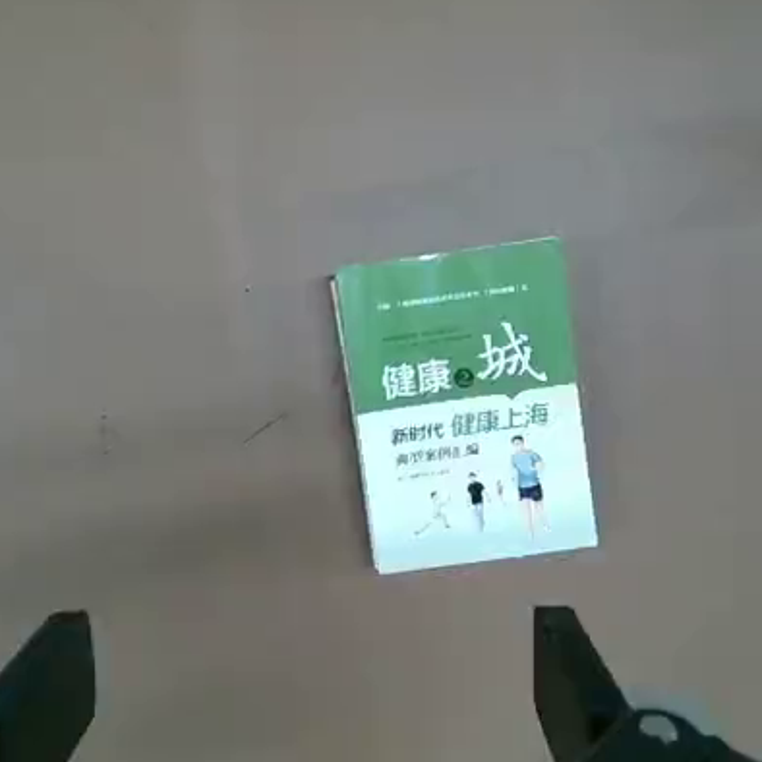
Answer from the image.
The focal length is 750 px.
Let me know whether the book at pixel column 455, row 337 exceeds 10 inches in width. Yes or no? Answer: no
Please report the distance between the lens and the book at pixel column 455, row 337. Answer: Close to 0.574 metres.
